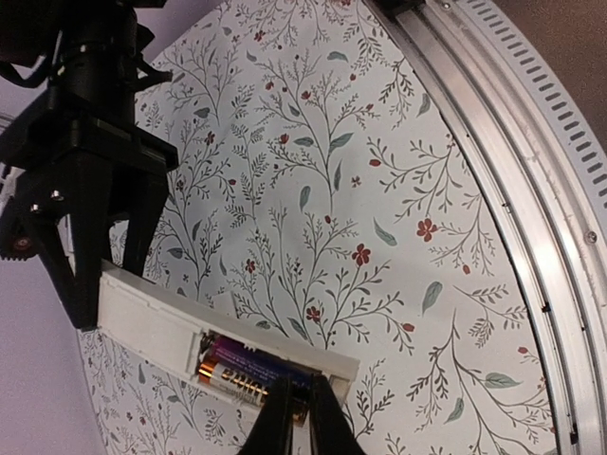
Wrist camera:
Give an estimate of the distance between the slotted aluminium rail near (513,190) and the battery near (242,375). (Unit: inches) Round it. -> 10 in
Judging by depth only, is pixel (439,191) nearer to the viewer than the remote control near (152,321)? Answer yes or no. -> no
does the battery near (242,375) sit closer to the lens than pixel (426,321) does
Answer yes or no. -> yes
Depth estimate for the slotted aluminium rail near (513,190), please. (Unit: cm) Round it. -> 23 cm
